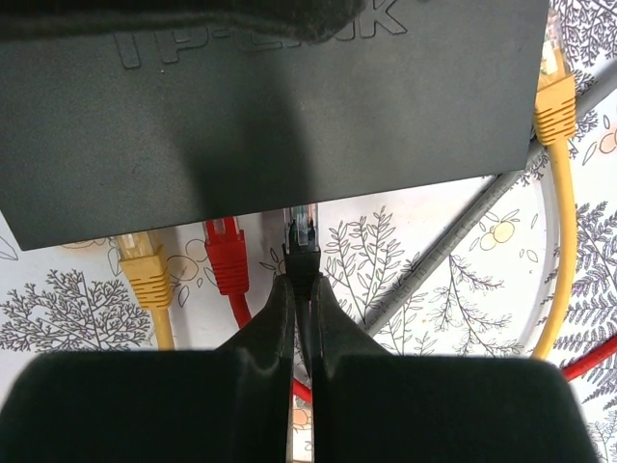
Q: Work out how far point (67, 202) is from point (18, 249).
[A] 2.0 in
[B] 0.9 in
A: A
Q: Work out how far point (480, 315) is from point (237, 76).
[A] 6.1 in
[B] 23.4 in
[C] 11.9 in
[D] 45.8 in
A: A
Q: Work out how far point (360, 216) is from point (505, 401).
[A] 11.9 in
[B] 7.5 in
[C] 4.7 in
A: C
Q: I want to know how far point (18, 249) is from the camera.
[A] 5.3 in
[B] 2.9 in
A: A
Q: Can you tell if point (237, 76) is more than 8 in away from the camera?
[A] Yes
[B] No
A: B
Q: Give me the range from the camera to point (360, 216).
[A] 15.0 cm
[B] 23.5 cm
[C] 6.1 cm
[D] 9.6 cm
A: A
